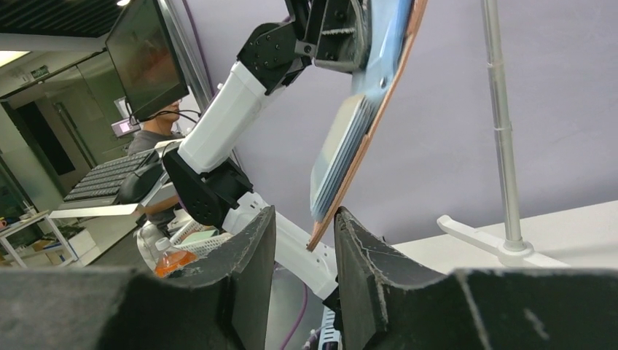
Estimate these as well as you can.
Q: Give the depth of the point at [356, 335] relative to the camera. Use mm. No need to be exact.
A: 84 mm
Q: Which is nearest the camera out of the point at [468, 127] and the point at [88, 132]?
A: the point at [468, 127]
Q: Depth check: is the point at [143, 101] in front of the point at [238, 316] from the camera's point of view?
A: no
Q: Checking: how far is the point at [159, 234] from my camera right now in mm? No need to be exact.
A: 1419 mm
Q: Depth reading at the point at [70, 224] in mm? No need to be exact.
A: 4401 mm
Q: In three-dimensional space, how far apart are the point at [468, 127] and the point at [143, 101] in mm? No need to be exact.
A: 721 mm
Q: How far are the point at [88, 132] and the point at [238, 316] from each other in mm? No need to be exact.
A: 5349 mm
